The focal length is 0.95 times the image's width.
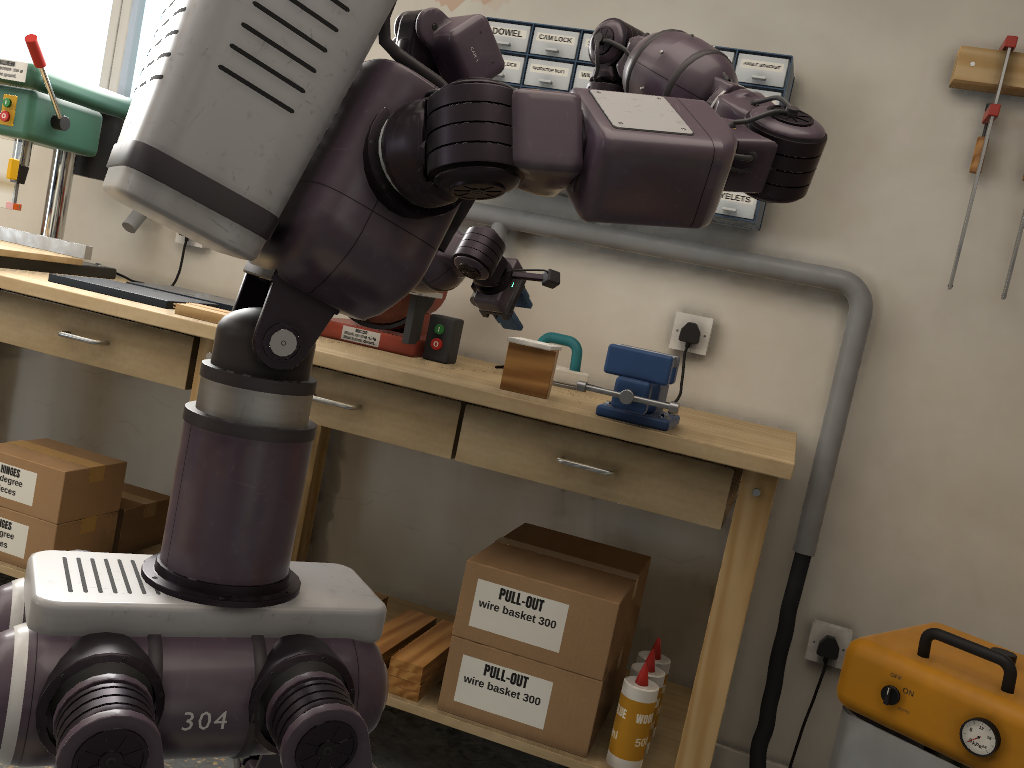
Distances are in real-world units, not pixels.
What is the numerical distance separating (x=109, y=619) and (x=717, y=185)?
2.713 ft

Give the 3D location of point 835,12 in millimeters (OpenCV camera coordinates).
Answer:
(718, -825, 2171)

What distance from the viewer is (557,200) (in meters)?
2.365

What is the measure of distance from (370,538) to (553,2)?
141.1cm

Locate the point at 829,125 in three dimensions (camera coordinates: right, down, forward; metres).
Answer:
(0.709, -0.577, 2.182)

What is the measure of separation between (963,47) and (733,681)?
1478 millimetres

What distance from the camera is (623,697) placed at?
1.785 meters

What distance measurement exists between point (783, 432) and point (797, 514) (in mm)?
218

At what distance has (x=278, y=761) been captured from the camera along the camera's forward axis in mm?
1492

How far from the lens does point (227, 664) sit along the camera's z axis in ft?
3.736

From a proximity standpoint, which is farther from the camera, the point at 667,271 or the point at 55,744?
the point at 667,271

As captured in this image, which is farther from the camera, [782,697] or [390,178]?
[782,697]

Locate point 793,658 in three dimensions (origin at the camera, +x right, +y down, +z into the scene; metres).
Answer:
(0.645, 0.629, 2.241)

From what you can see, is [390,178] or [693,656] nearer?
[390,178]

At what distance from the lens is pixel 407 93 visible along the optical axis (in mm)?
1087

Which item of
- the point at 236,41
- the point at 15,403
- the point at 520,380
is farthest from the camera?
the point at 15,403

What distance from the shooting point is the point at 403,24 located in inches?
48.49

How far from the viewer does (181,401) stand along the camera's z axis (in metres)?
2.685

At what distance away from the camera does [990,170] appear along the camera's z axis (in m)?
2.092

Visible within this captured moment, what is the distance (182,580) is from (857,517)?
155.5 cm

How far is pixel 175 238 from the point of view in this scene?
2639 millimetres

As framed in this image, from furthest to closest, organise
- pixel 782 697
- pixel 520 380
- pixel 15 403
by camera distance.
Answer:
pixel 15 403 → pixel 782 697 → pixel 520 380

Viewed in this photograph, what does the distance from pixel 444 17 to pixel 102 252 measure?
185.7 cm
